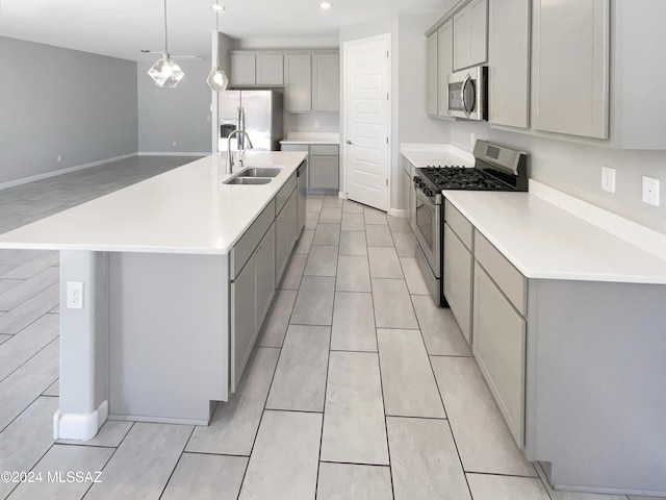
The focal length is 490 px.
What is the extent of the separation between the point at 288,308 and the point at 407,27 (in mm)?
4422

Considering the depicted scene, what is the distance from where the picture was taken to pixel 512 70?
9.04 feet

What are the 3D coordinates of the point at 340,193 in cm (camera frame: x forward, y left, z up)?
(784, -12, 90)

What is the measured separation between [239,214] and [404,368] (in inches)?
46.6

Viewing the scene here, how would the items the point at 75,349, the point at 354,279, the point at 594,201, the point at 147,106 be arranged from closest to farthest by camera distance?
the point at 75,349 < the point at 594,201 < the point at 354,279 < the point at 147,106

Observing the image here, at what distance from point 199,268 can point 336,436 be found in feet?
2.95

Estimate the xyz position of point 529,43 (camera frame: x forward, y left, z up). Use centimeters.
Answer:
(249, -99, 105)

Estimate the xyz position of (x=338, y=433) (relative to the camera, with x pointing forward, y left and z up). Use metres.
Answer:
(2.05, -0.02, -0.77)

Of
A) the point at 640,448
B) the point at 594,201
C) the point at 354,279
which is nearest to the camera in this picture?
the point at 640,448

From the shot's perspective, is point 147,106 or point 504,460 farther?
point 147,106

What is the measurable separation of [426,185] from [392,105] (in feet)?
9.52

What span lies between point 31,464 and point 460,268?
2.23m

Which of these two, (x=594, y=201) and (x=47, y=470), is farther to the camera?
(x=594, y=201)

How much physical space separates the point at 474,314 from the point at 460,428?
62 centimetres

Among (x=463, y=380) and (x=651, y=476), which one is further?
(x=463, y=380)

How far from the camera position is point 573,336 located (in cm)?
167

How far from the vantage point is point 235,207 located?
8.67 ft

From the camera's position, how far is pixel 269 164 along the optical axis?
4.62 m

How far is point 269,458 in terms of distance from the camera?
74.7 inches

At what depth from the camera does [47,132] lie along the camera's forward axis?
9320 millimetres

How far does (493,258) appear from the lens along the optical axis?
2139mm

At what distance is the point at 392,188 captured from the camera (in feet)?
21.7

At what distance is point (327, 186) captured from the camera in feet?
27.1
